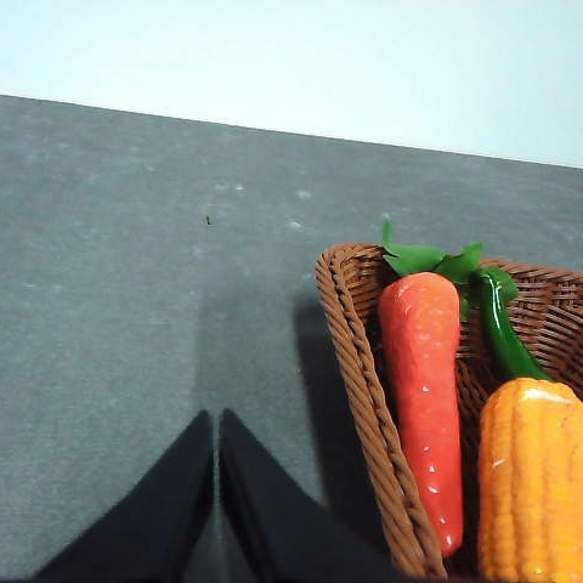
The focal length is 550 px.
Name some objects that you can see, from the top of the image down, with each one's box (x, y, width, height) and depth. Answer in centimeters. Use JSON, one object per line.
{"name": "green chili pepper", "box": [475, 268, 79, 112], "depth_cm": 29.7}
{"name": "red carrot", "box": [379, 272, 84, 284], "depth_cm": 27.5}

